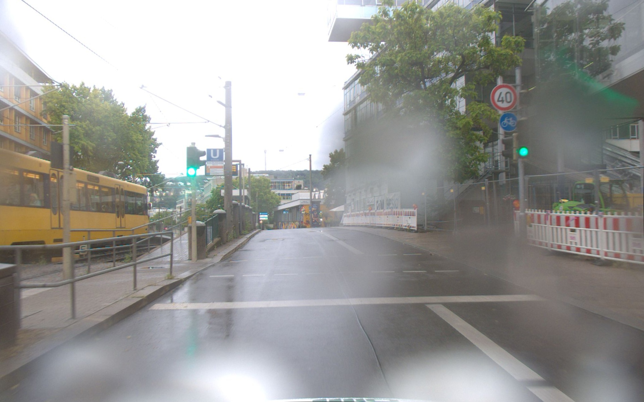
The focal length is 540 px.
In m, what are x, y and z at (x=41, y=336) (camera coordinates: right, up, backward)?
(-3.06, -1.42, -5.80)

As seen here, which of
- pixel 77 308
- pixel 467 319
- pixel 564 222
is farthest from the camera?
pixel 564 222

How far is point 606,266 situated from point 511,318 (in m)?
5.42

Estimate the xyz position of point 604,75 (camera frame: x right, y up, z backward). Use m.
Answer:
(7.95, 3.35, -15.56)

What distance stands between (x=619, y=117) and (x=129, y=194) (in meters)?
23.4

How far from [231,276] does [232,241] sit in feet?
36.9

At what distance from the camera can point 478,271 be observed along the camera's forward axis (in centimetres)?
1150

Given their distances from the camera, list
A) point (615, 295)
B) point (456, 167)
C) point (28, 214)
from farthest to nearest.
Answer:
point (456, 167) > point (28, 214) > point (615, 295)

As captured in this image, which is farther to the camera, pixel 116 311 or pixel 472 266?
pixel 472 266

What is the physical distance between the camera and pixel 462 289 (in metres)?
9.21

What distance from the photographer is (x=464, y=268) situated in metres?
12.2

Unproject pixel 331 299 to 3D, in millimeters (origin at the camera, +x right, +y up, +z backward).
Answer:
(71, -1516, -8469)

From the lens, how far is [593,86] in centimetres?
1611

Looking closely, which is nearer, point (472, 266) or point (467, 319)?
point (467, 319)

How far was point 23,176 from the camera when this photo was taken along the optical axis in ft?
58.1

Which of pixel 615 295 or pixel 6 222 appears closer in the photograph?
pixel 615 295

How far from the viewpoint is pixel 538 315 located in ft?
23.7

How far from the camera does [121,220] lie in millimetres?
27594

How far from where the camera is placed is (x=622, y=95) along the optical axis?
16481 millimetres

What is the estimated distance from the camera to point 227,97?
23359mm

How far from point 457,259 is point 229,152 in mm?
12681

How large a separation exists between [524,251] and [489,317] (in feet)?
26.2

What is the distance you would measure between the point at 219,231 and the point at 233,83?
6.68m
